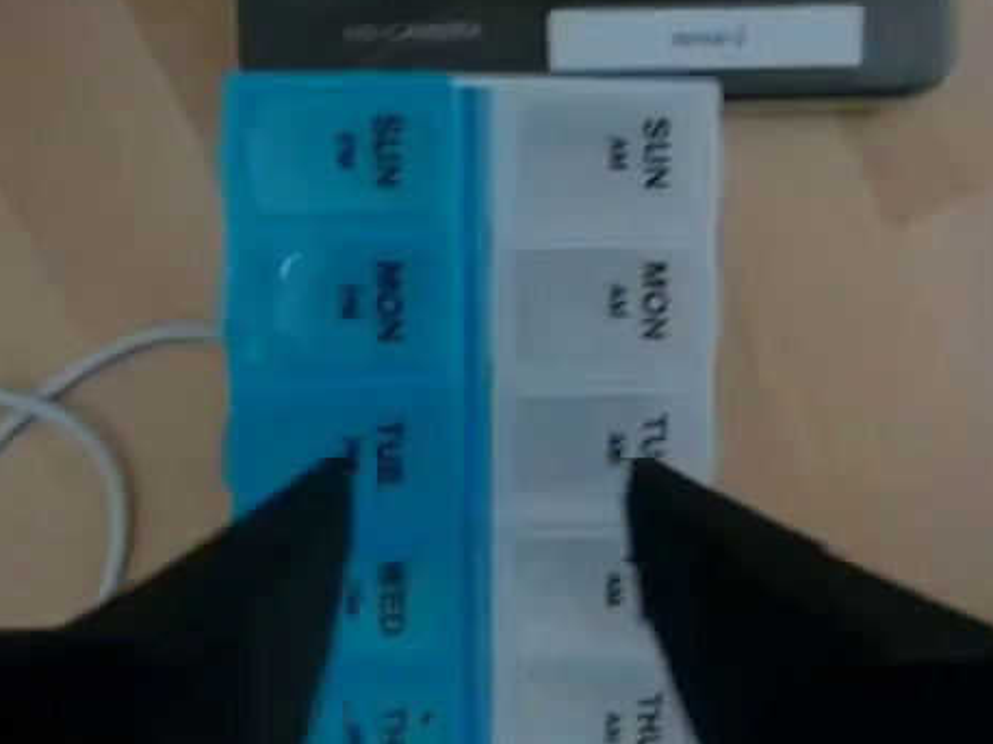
In this image, the pill organizer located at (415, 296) sits on the gripper's left.
